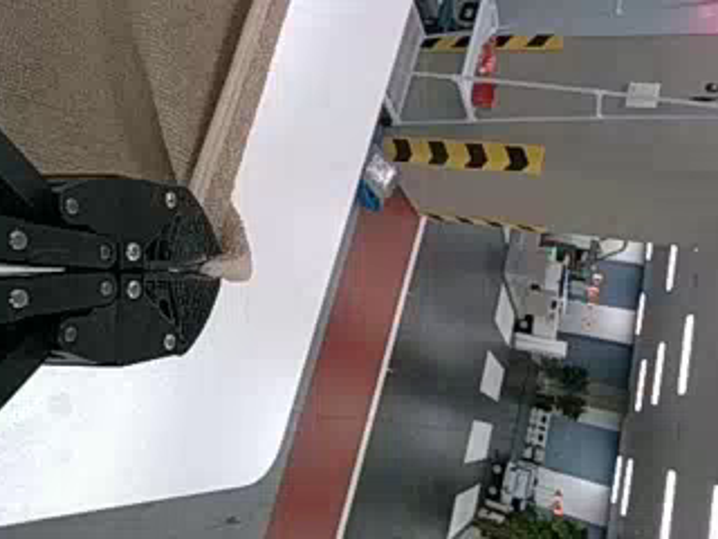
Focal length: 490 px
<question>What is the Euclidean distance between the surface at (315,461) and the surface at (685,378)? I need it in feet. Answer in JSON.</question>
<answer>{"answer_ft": 23.3}</answer>
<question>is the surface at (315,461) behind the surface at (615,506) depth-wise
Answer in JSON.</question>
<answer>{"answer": false}</answer>
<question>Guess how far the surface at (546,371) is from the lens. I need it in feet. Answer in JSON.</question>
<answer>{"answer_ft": 43.1}</answer>
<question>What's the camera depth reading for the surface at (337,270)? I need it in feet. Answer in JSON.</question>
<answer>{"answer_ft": 7.6}</answer>
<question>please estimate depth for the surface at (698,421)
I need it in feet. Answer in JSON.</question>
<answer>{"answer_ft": 20.1}</answer>
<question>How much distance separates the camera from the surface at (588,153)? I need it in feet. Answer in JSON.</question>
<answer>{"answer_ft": 6.7}</answer>
